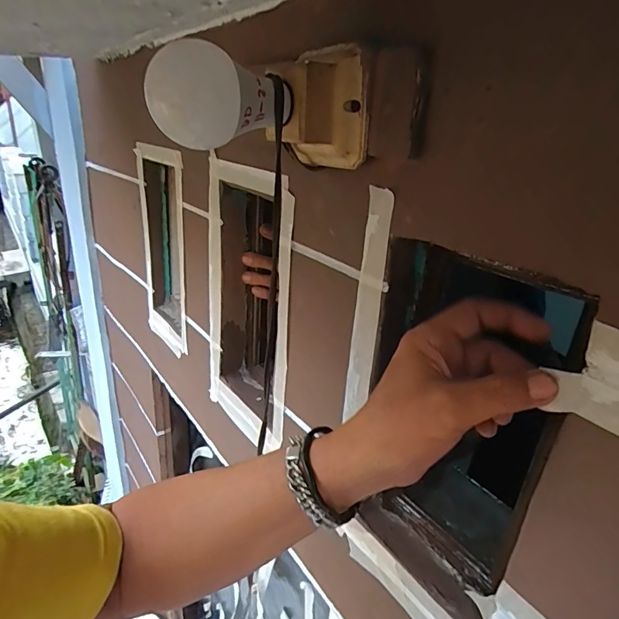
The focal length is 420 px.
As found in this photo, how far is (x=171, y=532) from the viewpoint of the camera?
294 mm

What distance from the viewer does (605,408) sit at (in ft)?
0.745

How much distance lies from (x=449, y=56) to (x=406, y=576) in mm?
422

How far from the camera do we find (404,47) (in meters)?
0.271

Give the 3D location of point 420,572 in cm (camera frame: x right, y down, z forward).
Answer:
(10.2, 24.2, 38.4)

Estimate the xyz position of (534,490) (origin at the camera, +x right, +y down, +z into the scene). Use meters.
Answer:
(0.148, 0.119, 0.273)

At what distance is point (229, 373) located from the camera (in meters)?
0.660

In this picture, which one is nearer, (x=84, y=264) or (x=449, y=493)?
(x=449, y=493)

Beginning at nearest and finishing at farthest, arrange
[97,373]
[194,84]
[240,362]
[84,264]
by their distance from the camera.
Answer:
[194,84] → [240,362] → [84,264] → [97,373]

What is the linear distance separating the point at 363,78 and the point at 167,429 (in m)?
0.956

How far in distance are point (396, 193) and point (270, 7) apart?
0.245 m

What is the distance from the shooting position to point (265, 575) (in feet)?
2.548

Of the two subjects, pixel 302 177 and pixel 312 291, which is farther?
pixel 312 291

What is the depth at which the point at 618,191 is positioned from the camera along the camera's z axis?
354 mm

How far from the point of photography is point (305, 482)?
0.861ft

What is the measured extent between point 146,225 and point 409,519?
0.694 meters

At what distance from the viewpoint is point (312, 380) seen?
0.478 m

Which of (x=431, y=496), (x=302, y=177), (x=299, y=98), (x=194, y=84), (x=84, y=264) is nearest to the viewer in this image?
(x=194, y=84)

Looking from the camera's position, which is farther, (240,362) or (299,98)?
(240,362)

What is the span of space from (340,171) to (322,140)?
0.038 m

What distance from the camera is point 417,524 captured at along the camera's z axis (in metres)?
0.423

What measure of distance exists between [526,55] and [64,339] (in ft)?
9.150

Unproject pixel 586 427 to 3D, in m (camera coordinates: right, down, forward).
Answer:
(0.158, 0.067, 0.238)
